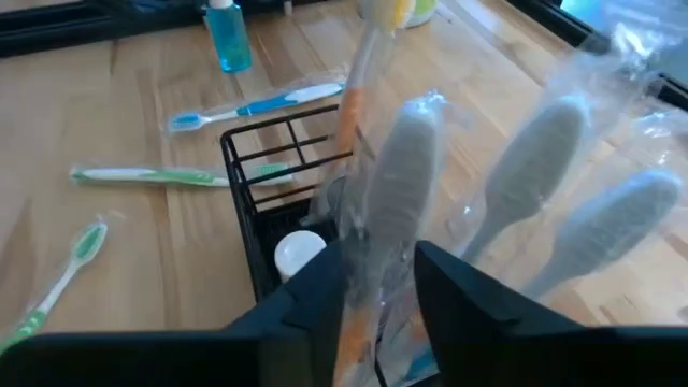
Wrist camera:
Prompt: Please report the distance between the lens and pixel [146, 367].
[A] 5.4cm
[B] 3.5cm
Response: B

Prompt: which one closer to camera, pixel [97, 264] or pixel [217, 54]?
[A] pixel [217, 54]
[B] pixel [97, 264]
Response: B

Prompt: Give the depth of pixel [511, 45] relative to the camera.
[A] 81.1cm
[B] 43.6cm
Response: B

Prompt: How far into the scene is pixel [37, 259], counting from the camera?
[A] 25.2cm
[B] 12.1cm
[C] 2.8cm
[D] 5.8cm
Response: A

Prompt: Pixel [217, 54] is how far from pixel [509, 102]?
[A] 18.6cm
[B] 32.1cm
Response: B

